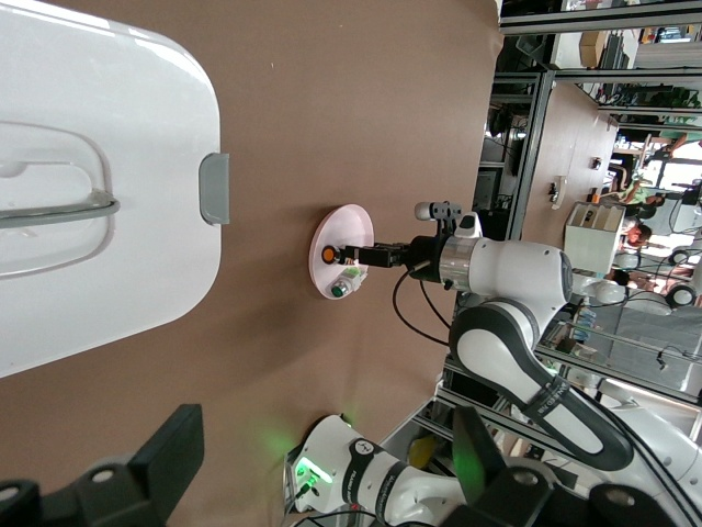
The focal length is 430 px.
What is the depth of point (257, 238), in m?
0.644
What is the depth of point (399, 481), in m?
0.782
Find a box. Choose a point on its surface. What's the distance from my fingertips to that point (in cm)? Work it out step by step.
Where the fingertips would meet: pixel (327, 429), depth ≈ 16.4 cm
Box: pixel (99, 144), depth ≈ 30.1 cm
Ahead = object depth - fingertip depth = 30.1 - 16.4 = 13.7 cm
Right of the fingertips ≈ -17.2 cm
Down from the fingertips ≈ -15.1 cm
Total distance = √(ahead² + right² + down²) = √(13.7² + (-17.2)² + (-15.1)²) = 26.7 cm
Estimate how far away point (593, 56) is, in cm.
193.5
